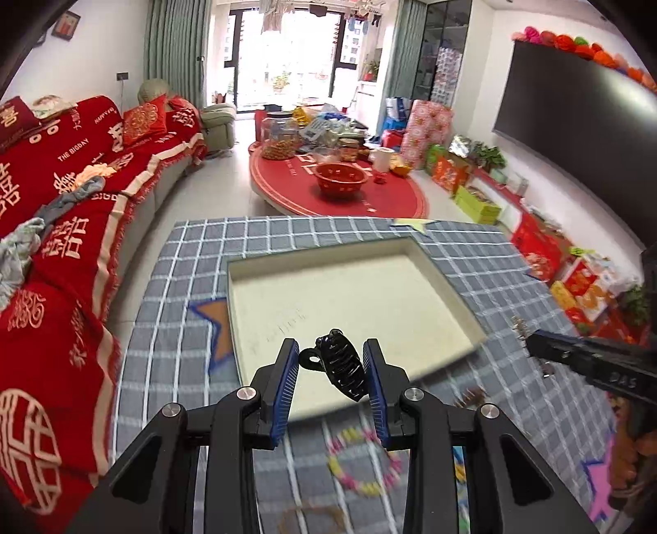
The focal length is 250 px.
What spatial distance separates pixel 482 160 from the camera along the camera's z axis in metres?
1.96

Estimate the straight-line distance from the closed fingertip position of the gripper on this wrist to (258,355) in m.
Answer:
0.16

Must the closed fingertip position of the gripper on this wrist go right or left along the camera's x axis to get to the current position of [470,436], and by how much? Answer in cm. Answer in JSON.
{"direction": "right", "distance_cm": 4.4}

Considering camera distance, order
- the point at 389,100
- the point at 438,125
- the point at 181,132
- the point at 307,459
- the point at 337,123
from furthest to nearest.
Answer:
the point at 389,100 → the point at 438,125 → the point at 181,132 → the point at 337,123 → the point at 307,459

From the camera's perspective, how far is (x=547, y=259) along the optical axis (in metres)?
1.18

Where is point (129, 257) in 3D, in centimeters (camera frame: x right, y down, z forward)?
(-87.3, -10.3, 84.0)

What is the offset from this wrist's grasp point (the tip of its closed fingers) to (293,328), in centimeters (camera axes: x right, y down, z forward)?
(-4.4, 2.1, 16.1)

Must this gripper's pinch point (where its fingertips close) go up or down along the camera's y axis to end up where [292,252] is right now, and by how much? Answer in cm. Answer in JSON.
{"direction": "up", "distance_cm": 7.3}

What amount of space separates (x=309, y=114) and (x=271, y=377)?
1.55m

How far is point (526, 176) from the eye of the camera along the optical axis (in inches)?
62.33

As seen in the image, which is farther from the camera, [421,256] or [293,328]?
[421,256]

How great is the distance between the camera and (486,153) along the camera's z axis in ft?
6.16

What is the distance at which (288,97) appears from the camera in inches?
141.23

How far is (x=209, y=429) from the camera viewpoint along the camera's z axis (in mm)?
62

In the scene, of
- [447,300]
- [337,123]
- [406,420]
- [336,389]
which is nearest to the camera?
[406,420]

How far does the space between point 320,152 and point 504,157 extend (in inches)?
76.21

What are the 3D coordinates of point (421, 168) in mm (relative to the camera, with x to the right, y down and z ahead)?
(976, -1220, 2426)

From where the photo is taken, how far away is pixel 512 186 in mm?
1677

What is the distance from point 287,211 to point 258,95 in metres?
4.22

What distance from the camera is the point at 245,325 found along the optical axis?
0.29 metres

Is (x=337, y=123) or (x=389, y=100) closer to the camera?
(x=337, y=123)

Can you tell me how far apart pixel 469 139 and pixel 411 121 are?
660mm

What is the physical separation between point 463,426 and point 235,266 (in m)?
0.32

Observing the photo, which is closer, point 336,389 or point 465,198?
point 336,389

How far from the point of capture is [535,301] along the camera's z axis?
0.38 m

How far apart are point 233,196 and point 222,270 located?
4.817ft

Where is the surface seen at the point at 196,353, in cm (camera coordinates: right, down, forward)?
(-15.5, 8.3, 25.3)
